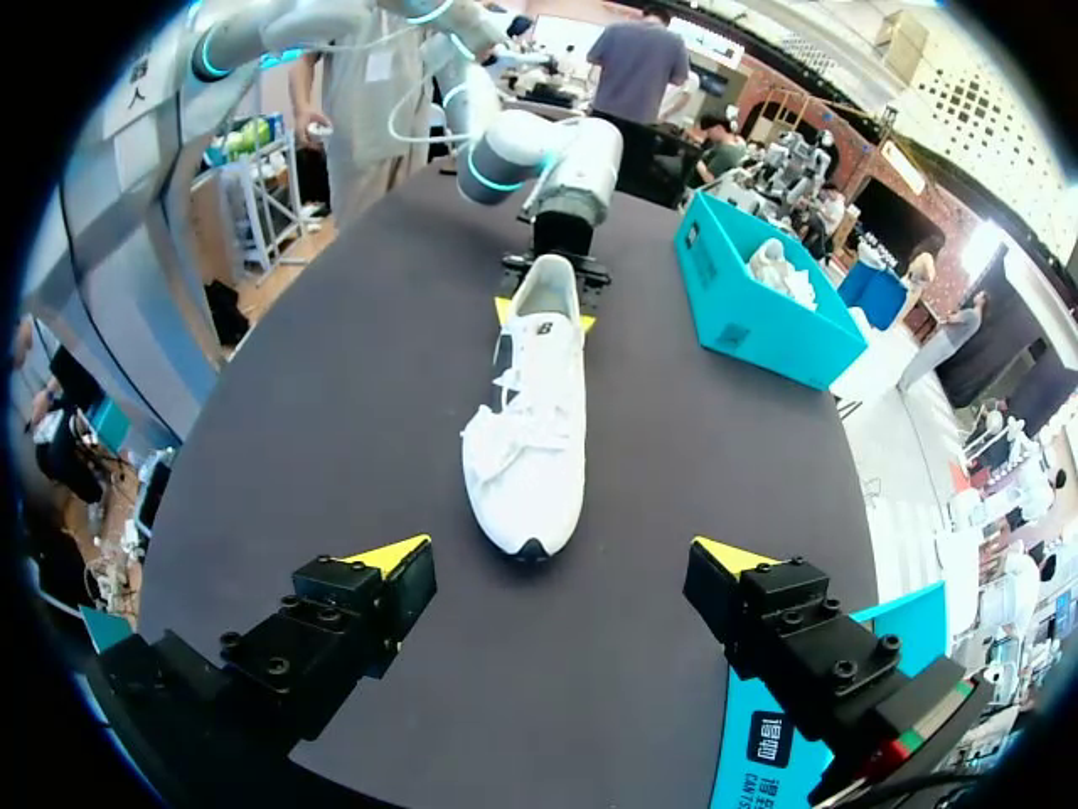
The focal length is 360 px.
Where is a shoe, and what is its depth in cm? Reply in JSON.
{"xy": [522, 447], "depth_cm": 26.9}
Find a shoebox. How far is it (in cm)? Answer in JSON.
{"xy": [747, 321], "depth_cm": 45.5}
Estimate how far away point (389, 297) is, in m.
0.42
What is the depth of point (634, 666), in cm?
25.2
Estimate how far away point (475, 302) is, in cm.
45.0
